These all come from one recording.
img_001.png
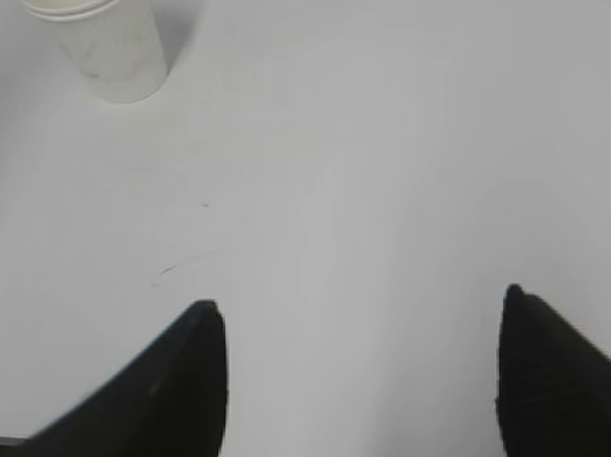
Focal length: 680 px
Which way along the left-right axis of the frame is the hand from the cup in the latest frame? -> right
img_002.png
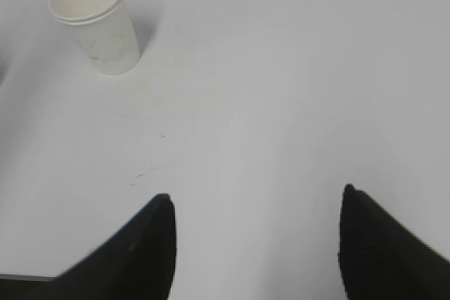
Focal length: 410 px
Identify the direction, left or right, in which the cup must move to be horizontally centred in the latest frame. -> right
